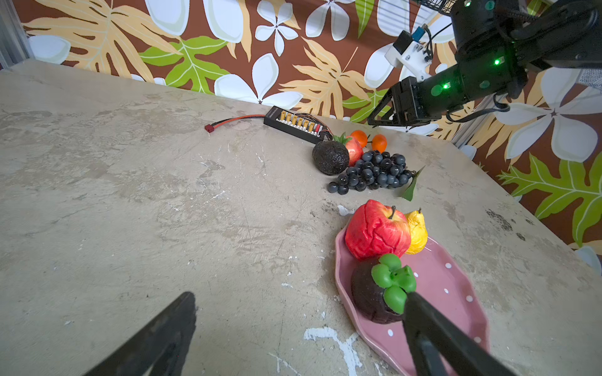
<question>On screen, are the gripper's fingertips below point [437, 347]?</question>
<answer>No.</answer>
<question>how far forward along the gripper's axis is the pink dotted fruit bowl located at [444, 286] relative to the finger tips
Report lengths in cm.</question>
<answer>13.5</answer>
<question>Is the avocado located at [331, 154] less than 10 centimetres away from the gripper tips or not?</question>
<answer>No.</answer>
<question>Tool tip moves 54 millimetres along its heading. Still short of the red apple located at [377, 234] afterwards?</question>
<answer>Yes.</answer>
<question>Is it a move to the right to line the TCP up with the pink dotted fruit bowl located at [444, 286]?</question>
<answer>Yes.</answer>
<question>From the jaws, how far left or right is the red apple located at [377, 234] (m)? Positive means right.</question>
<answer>+0.087</answer>
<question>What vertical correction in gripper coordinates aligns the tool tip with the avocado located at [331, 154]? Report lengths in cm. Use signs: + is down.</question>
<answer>+3.2</answer>
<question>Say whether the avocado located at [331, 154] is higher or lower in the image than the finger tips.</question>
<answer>Higher.</answer>
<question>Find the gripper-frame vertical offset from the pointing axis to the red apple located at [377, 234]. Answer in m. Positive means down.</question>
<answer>+0.064</answer>
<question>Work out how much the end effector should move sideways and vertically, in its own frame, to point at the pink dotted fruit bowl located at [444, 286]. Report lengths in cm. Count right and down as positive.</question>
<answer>+19.6, +15.5</answer>
